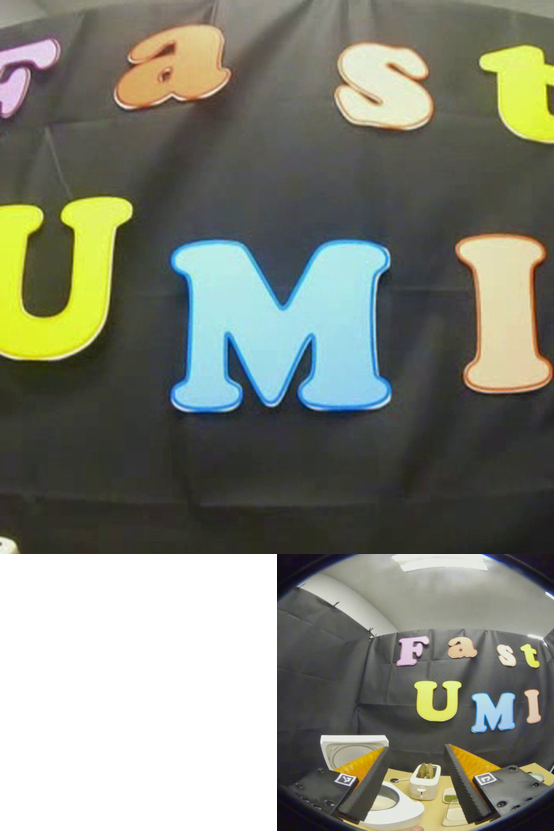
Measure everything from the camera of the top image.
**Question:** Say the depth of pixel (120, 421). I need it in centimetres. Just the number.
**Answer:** 77.5

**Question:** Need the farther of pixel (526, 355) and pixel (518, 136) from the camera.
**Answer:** pixel (518, 136)

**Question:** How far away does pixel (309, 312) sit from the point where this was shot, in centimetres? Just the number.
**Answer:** 80.9

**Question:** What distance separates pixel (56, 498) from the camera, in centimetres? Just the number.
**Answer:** 74.1

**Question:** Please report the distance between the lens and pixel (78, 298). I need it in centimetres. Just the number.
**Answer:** 82.9

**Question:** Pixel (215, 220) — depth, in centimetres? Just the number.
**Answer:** 86.4

